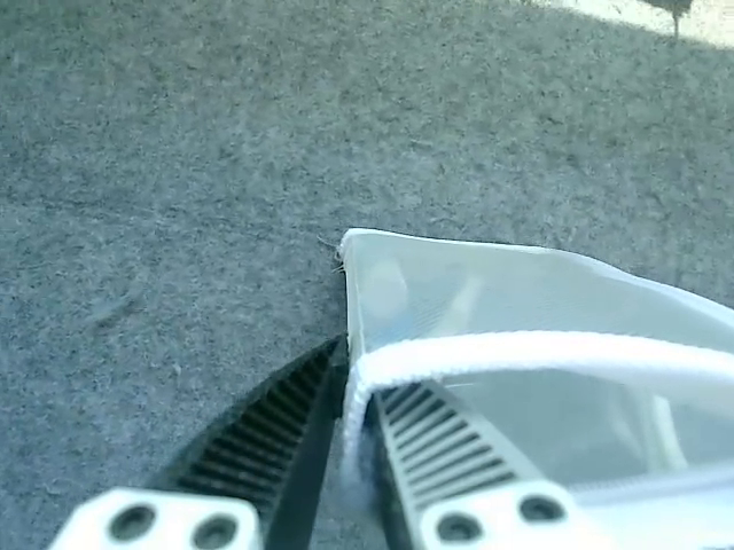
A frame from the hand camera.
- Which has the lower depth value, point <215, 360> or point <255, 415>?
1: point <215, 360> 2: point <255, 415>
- 2
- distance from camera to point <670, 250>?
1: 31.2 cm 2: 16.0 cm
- 1
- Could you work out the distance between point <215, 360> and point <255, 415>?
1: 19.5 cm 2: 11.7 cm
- 1
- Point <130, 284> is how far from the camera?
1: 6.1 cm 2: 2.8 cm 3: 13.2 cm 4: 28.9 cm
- 4
